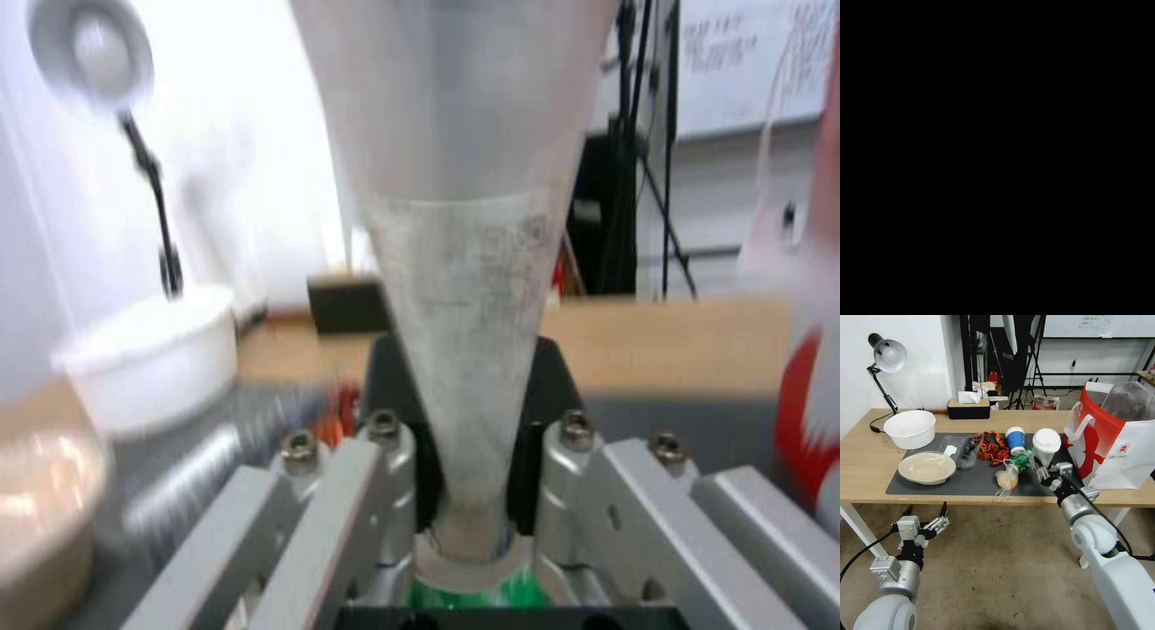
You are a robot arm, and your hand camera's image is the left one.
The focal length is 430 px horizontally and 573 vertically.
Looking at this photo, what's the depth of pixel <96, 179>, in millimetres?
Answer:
989mm
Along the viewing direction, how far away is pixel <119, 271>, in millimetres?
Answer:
1047mm
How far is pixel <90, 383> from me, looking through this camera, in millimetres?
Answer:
528mm
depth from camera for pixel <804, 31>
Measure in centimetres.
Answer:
174.7cm
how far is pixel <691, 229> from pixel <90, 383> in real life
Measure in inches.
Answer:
101.1in
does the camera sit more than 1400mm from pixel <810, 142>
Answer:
yes
